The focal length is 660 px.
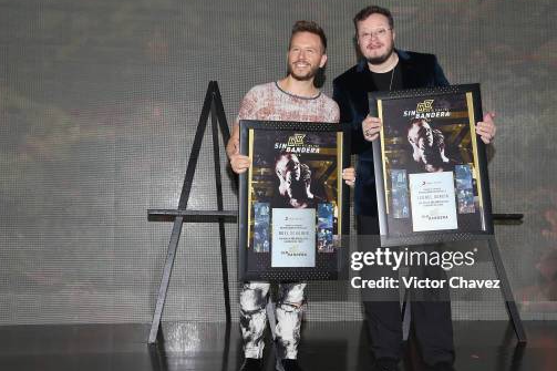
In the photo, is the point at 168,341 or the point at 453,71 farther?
the point at 453,71

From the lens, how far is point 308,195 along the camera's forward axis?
8.36ft

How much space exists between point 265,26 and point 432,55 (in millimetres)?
1897

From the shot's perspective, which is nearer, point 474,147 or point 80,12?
point 474,147

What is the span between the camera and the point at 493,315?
442 cm

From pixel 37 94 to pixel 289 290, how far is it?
247 cm

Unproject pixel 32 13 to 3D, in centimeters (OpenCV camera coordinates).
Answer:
(-159, -111, 424)

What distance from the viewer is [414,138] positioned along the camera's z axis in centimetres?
249

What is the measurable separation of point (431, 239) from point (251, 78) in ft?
7.39

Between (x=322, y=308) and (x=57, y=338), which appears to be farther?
(x=322, y=308)

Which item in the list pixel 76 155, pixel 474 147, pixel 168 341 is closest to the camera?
pixel 474 147

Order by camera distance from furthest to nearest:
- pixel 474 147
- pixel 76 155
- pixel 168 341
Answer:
pixel 76 155, pixel 168 341, pixel 474 147

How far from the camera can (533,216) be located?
4471mm

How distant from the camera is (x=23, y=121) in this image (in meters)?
4.19

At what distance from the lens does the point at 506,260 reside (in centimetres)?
443

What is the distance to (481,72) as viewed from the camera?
4.49m

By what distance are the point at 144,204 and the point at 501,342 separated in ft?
7.56

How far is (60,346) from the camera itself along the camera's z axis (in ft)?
11.0

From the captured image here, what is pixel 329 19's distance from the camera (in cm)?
444

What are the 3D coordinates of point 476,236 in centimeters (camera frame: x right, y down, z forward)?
(74, 19, 244)

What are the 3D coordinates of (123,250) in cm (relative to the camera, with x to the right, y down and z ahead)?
(-100, 42, 421)

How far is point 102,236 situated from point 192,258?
59 cm

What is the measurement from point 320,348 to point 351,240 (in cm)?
73
